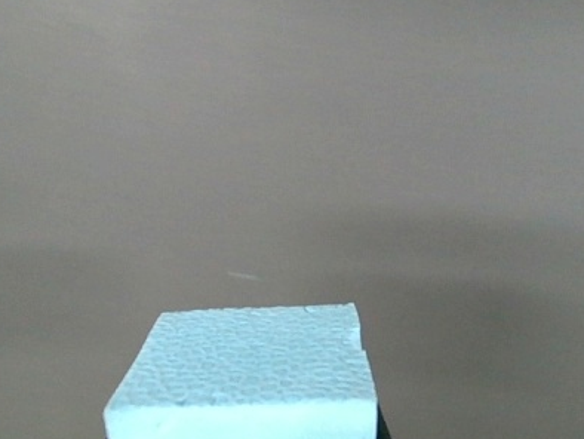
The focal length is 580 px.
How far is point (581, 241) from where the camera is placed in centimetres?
39.9

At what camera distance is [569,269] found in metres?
0.40

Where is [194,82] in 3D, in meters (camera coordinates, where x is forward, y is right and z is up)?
(0.384, -0.065, 0.091)

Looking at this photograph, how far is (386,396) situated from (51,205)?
0.28 metres

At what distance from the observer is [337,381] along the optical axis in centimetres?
14.0

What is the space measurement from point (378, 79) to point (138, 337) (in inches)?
9.91

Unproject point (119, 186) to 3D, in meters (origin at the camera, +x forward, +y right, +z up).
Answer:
(0.400, -0.120, 0.023)

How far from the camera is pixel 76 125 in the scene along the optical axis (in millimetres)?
392

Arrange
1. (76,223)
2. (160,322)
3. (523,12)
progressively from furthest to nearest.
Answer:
(76,223), (523,12), (160,322)

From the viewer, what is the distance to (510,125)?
1.260 ft

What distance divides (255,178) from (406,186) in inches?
4.09

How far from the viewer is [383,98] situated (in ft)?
1.26

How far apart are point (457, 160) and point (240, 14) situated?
17.4cm

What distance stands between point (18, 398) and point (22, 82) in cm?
23.7

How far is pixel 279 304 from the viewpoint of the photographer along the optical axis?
1.363 ft

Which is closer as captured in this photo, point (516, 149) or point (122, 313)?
point (516, 149)

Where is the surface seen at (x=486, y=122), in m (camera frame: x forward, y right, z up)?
(0.384, 0.130, 0.065)

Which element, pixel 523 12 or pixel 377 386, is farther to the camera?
pixel 377 386

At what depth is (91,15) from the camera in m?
0.38

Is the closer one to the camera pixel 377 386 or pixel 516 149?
pixel 516 149

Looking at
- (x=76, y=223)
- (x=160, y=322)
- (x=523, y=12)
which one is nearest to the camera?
(x=160, y=322)

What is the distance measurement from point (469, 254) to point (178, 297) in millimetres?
210

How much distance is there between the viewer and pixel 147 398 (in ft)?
0.44
